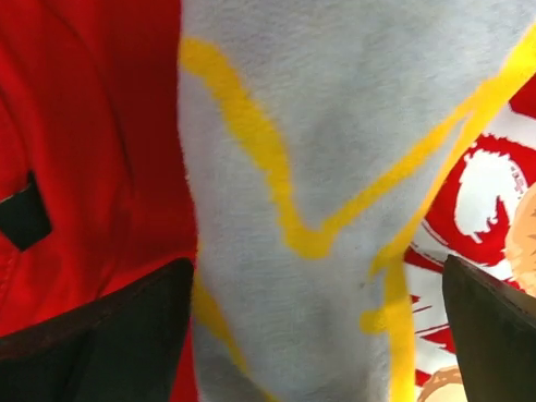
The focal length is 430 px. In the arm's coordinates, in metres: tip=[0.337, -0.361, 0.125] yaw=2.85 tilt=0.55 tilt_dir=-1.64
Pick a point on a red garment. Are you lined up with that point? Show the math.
Red garment: pixel (68, 110)
Going straight down, the gripper lands at: (315, 263)
Gap right in the picture: about -0.064 m
Gap up in the picture: about 0.055 m
Picture right, in the arm's axes = (cos(yaw), sin(yaw)) = (cos(2.85), sin(2.85)) = (-0.958, 0.287)
Picture up, in the arm's axes = (-sin(yaw), cos(yaw)) = (-0.287, -0.958)
Move = gap right * picture right + gap up * picture up = -0.064 * (-0.958, 0.287) + 0.055 * (-0.287, -0.958) = (0.046, -0.071) m
New position = tip + move = (0.337, -0.361) + (0.046, -0.071) = (0.383, -0.432) m
Length of the move = sqrt(0.046^2 + (-0.071)^2) = 0.085 m
Lined up (within 0.02 m)? 0.085 >= 0.02, so no
